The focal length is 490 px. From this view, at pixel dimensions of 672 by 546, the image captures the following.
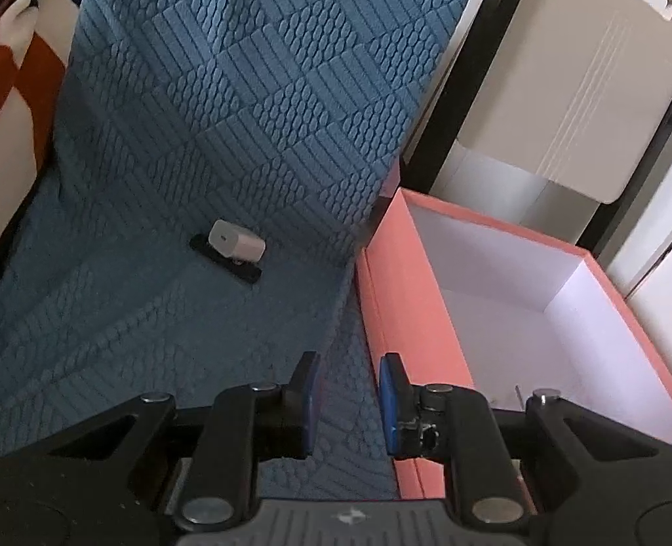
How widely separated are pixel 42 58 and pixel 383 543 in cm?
49.7

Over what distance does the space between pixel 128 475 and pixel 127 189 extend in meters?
0.45

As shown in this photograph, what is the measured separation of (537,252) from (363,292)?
23.4cm

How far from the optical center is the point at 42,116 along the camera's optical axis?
15.07 inches

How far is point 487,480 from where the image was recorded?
6.8cm

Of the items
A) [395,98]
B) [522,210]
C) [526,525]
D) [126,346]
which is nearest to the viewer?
[526,525]

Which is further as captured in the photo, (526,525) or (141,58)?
(141,58)

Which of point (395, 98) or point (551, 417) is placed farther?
point (395, 98)

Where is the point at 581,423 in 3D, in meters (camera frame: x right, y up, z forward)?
(0.046, -0.029, 0.083)

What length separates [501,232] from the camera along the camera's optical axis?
0.56 metres

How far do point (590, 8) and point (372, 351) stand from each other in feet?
1.44

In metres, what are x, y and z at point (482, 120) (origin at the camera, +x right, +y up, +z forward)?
(0.157, 0.164, 0.501)

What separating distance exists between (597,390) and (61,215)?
24.98 inches

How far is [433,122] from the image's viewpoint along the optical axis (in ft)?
1.62

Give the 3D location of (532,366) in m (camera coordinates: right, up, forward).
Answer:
(0.234, -0.113, 0.552)

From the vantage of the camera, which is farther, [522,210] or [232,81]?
[522,210]

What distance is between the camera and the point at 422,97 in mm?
470

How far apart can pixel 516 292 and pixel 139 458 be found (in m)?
0.62

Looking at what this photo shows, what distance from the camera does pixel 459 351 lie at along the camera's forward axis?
0.36 m

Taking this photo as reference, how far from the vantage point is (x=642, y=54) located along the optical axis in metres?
0.47

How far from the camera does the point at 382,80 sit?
0.45 meters

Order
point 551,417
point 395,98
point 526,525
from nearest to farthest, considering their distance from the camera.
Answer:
point 526,525, point 551,417, point 395,98

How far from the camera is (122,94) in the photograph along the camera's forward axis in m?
0.41
